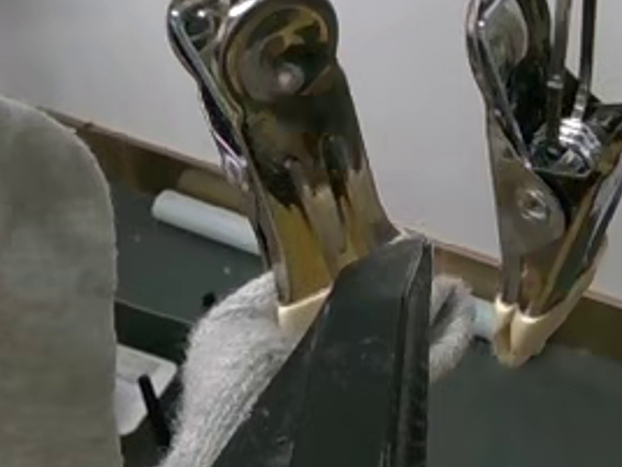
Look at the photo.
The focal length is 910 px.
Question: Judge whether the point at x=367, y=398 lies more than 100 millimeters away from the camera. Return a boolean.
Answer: false

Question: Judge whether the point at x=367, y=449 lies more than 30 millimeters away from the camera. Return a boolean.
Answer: true

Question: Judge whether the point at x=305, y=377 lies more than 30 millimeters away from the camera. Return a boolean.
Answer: true

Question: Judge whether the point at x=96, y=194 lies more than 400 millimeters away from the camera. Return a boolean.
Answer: false

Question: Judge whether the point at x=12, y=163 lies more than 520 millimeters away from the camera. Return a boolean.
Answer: false

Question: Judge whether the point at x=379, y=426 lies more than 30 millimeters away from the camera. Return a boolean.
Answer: true

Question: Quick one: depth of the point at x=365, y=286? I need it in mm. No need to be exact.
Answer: 87

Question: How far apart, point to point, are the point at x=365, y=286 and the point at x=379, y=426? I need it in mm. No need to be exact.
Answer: 18

